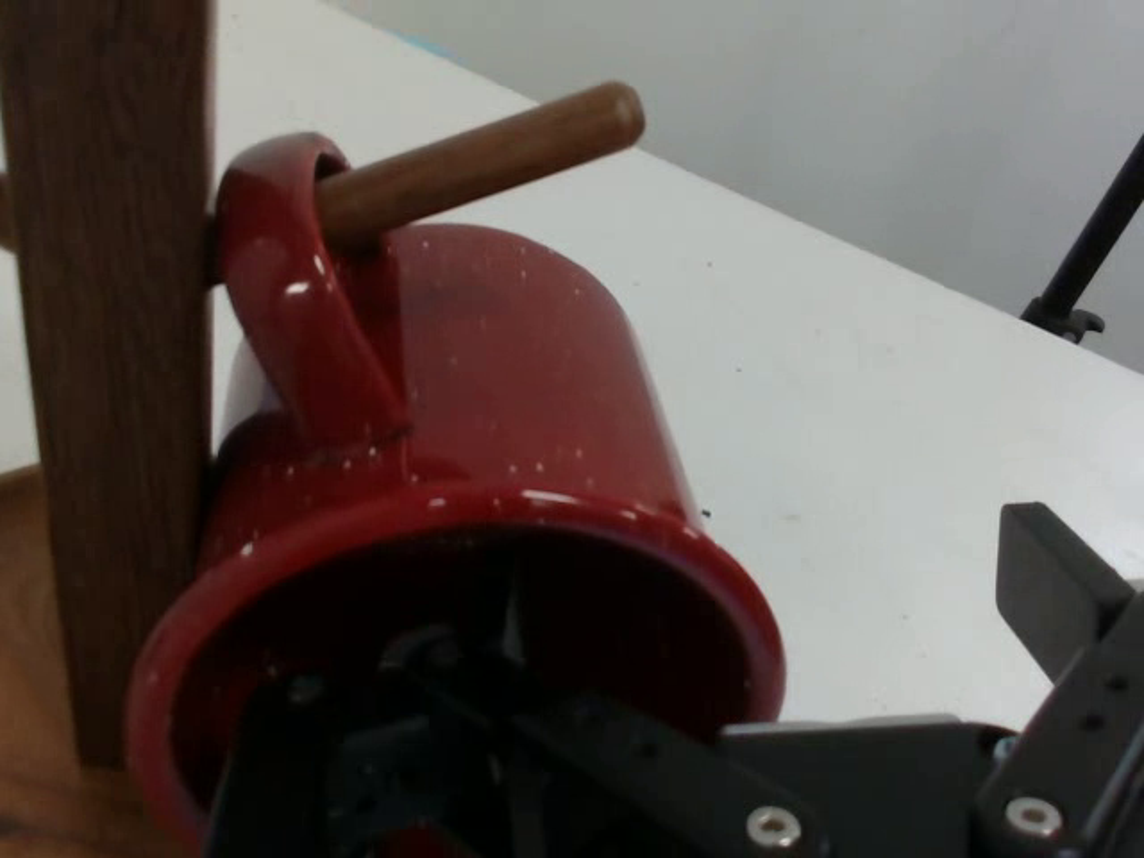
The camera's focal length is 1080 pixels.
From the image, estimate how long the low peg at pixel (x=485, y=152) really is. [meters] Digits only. 0.05
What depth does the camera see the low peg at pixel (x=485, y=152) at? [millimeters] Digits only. 148
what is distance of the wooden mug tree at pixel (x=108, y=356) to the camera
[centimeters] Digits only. 15
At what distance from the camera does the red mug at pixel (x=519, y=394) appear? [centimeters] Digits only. 16
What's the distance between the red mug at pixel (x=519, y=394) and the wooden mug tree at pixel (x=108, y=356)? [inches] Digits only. 2
